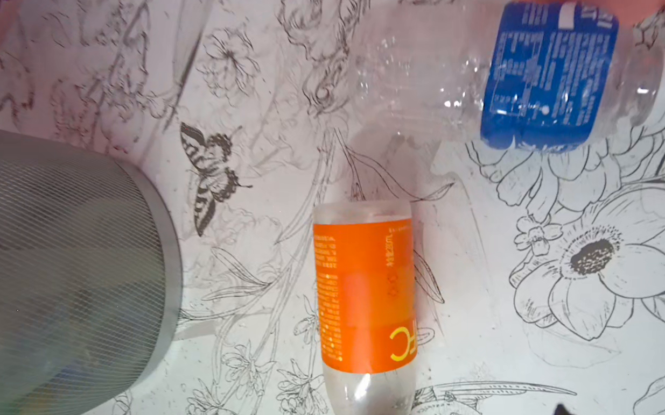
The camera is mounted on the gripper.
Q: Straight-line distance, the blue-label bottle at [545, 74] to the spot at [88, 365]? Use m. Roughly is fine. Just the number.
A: 0.34
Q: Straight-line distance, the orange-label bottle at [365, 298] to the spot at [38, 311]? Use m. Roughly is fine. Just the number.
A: 0.20
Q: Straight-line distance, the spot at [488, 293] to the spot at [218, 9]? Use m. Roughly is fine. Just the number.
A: 0.29
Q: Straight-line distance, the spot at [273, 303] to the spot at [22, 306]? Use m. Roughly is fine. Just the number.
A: 0.15
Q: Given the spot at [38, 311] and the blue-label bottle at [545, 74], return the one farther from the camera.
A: spot at [38, 311]
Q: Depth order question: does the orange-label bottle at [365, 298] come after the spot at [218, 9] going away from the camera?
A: Nope.
